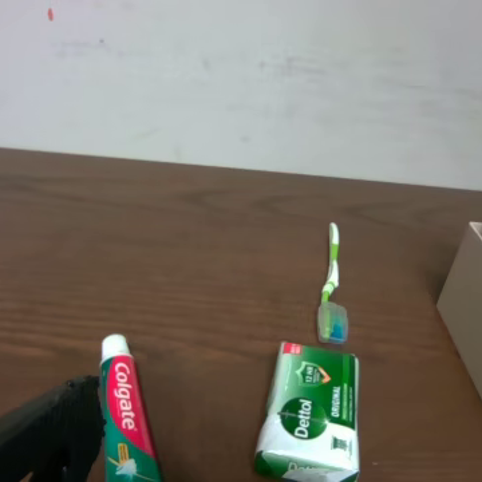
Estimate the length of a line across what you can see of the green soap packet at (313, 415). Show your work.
True span ≈ 5.3 cm
Edge pixels: (267, 407), (356, 424)
Span in the image = √((356 - 267)² + (424 - 407)²) = 91 px
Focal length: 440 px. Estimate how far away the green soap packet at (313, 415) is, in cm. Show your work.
Depth = focal length · true span / span in the image = 440 · 5.3 / 91 = 25.6 cm
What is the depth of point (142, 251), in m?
0.42
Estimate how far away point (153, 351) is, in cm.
31.6
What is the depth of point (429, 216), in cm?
57.0
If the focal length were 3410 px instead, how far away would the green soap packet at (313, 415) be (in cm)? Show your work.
Depth = focal length · true span / span in the image = 3410 · 5.3 / 91 = 198.6 cm
